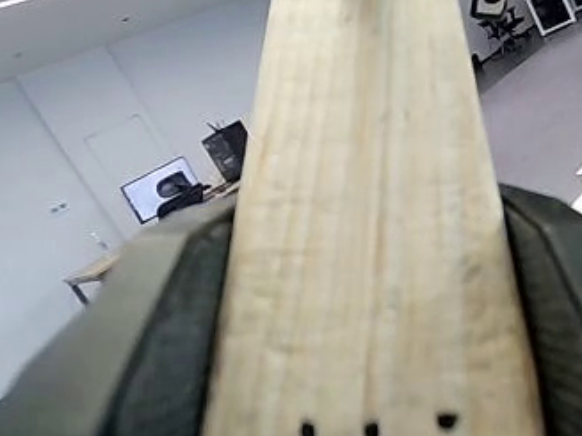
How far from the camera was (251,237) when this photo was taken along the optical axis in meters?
0.081

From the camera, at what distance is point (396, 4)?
0.332 ft

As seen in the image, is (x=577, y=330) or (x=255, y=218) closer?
(x=577, y=330)

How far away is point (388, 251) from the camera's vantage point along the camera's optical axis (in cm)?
7.7

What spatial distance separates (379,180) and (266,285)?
0.024 meters

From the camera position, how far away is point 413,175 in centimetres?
8.3

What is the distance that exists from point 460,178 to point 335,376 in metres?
0.035

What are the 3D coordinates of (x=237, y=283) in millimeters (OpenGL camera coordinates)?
(-8, -9, -78)

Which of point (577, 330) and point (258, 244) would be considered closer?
point (577, 330)

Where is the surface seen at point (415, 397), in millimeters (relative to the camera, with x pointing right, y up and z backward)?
(16, -22, -68)

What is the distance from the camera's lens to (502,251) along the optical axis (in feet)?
0.247

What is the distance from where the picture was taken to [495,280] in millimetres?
74

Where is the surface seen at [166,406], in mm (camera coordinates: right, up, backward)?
(-14, -21, -64)

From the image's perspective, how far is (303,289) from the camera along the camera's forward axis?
3.01 inches

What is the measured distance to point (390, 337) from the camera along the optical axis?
7.2 cm

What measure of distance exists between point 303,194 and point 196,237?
0.019 m

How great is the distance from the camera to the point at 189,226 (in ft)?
0.252

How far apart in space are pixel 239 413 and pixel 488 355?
0.033 m
